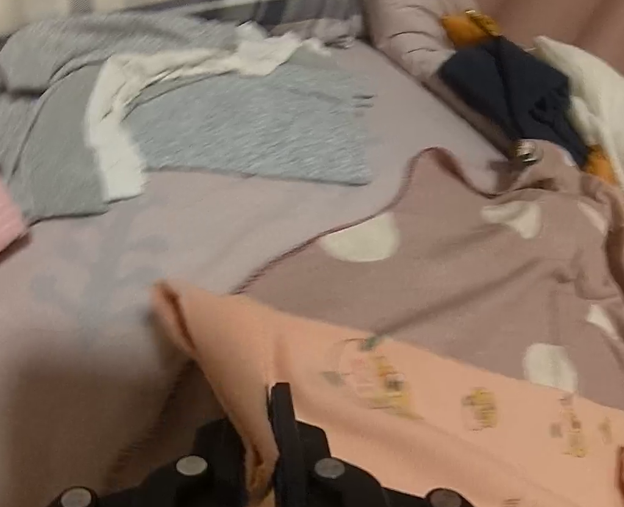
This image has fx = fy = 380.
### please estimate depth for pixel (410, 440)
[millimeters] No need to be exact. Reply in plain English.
Pixel (410, 440) appears at a camera distance of 145 millimetres.

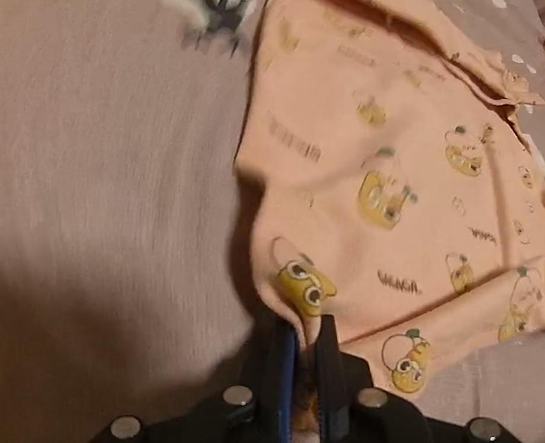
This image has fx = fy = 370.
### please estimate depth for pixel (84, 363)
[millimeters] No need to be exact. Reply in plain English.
Pixel (84, 363) appears at a camera distance of 95 millimetres.

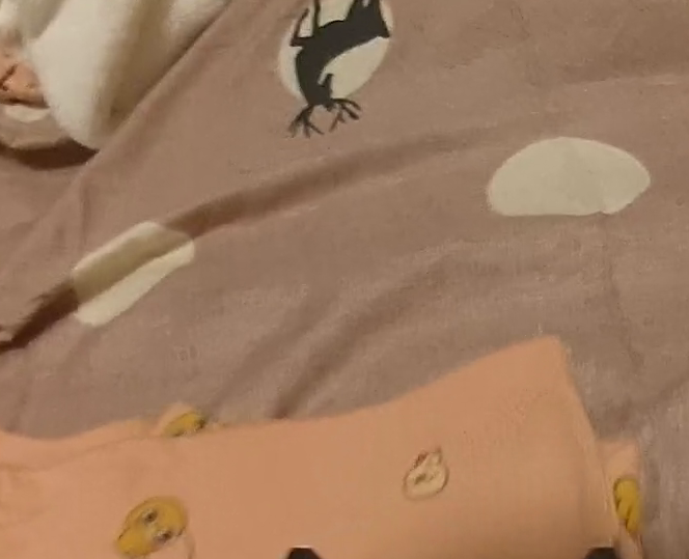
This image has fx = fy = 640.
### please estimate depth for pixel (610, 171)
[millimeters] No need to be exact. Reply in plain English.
Pixel (610, 171) appears at a camera distance of 242 millimetres.

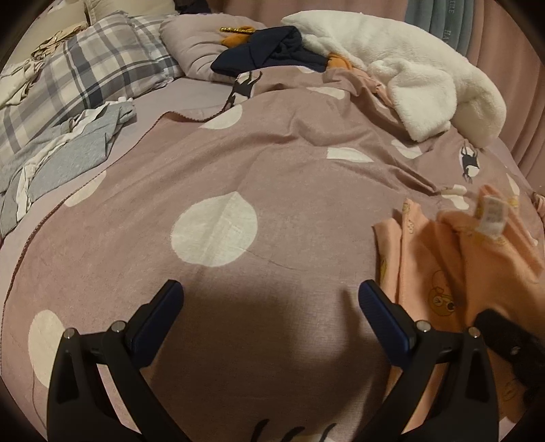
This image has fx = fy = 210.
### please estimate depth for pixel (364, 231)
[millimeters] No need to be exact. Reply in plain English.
Pixel (364, 231) appears at a camera distance of 167 millimetres.

